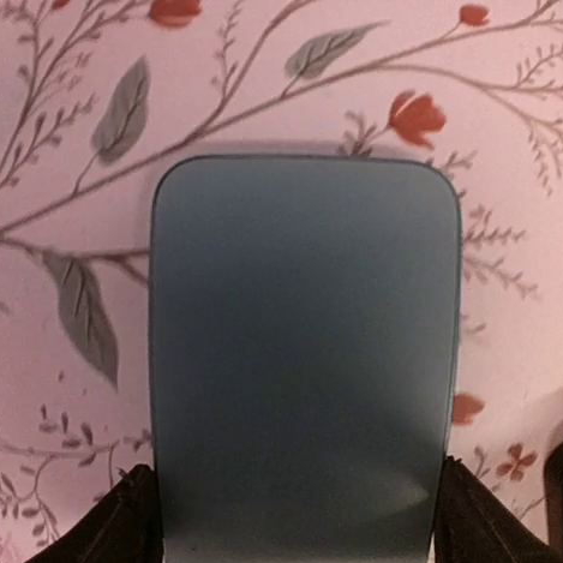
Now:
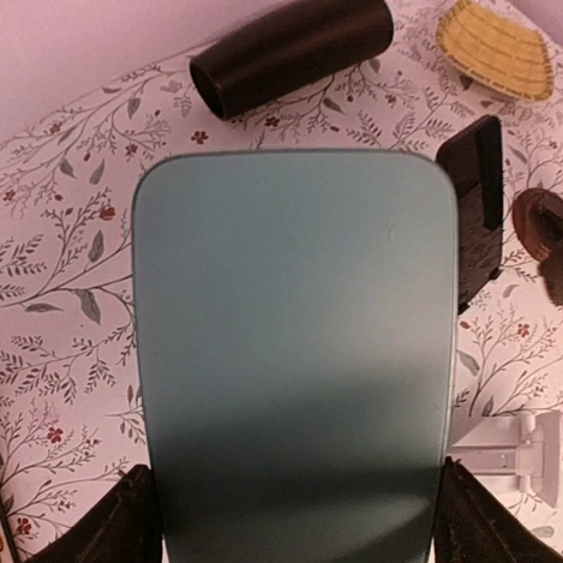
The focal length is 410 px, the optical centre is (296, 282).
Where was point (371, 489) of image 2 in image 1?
moved
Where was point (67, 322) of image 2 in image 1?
[23, 352]
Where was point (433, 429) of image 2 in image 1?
moved
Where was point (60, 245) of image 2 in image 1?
[19, 99]
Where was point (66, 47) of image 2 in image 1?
out of view
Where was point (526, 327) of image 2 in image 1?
out of view
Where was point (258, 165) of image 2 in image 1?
moved
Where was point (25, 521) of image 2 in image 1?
out of view
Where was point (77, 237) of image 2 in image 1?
[69, 75]
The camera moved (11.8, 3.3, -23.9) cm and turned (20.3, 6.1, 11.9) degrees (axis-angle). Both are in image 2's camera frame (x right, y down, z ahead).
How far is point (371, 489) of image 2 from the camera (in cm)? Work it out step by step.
Match in image 1: it moved, so can't triangulate
Depth ≈ 8.6 cm
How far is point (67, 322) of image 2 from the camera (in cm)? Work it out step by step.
Match in image 1: (23, 352)
Lens distortion: too large to triangulate
Depth ≈ 31.2 cm
